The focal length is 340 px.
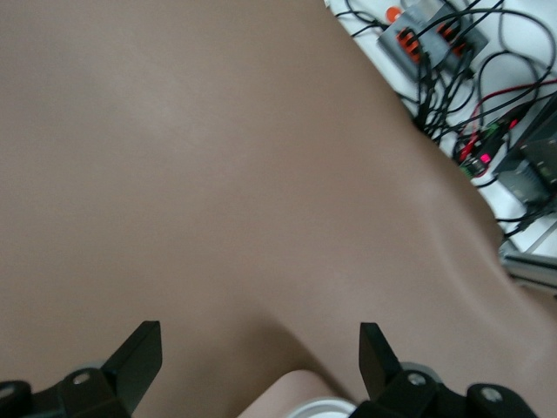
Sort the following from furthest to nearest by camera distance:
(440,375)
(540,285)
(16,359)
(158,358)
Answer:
(440,375) → (540,285) → (16,359) → (158,358)

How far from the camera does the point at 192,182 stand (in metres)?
0.491

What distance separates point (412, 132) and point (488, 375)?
428mm

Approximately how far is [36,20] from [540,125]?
735 mm

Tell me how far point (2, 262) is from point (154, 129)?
0.902ft

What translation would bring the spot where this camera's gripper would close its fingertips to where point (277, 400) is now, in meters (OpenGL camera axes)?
(0.005, -0.180, -0.269)

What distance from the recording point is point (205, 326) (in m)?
0.497

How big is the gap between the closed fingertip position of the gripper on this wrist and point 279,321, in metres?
0.363

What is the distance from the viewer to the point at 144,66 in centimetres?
47.9

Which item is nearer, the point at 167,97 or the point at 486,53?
the point at 167,97

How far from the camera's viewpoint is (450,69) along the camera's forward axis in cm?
52.5

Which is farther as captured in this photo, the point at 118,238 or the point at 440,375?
the point at 440,375

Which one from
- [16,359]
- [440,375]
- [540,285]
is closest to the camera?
[16,359]

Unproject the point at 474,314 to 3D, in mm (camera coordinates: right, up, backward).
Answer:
(323, -170, -558)

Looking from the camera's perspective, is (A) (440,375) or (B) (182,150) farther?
(A) (440,375)

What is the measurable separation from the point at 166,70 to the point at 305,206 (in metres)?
0.282

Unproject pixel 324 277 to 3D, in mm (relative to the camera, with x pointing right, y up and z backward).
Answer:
(66, -100, -521)

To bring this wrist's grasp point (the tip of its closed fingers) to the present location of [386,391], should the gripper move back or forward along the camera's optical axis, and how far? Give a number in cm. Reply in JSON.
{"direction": "back", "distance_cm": 6.5}

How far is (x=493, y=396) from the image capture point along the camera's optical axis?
9.3cm

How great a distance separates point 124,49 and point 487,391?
551 millimetres

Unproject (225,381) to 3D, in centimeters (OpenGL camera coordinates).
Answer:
(-8.3, -25.3, -50.2)

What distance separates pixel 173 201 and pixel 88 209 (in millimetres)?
117

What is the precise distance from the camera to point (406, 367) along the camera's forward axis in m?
0.115

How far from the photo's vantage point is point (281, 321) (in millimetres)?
512

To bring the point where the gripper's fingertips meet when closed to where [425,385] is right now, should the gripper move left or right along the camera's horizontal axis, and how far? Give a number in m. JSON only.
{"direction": "right", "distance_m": 0.053}

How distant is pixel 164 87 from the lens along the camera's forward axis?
48.3cm

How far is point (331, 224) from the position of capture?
1.710 ft
